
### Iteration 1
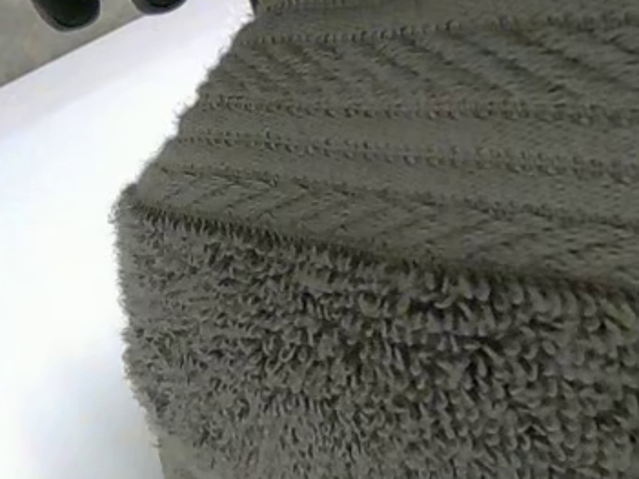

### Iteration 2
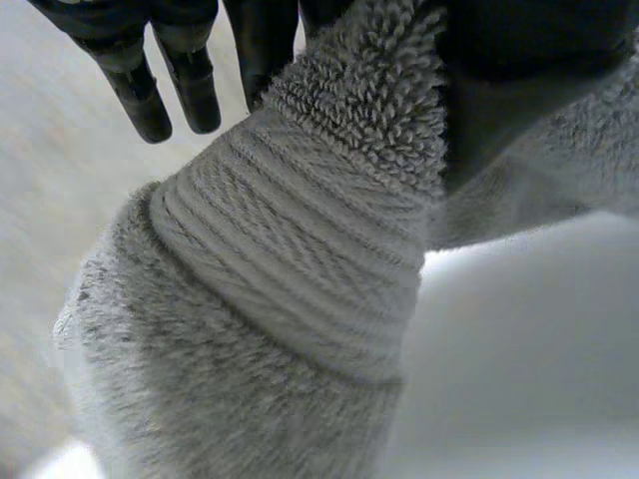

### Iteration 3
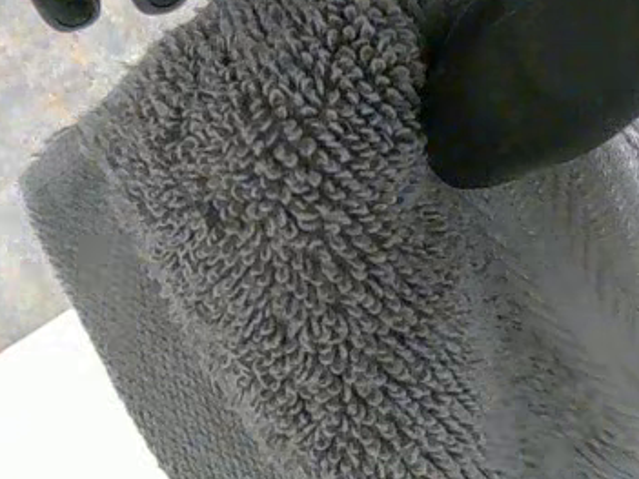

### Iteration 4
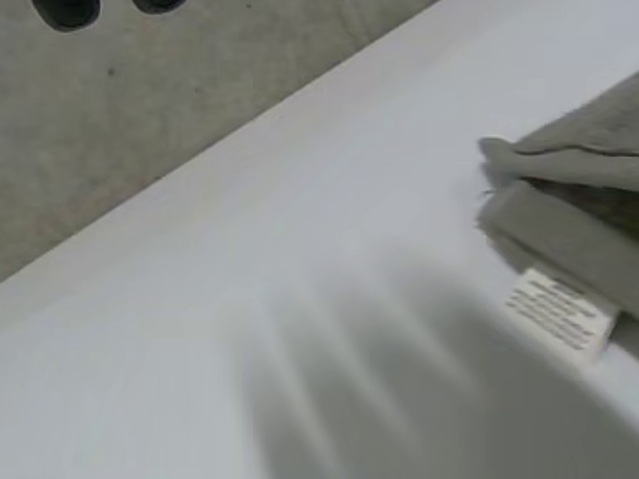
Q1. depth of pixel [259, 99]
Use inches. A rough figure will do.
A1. Estimated at 26 inches.

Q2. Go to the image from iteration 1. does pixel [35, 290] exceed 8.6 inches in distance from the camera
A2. yes

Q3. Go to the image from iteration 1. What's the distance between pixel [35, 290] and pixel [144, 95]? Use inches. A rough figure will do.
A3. I get 9 inches.

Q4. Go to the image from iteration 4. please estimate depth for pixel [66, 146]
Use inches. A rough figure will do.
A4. About 24 inches.

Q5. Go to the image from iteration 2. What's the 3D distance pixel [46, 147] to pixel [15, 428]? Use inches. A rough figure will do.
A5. About 16 inches apart.

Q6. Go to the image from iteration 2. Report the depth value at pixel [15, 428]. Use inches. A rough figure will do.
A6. 22 inches, roughly.

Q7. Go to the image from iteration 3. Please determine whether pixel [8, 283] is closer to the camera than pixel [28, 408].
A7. no

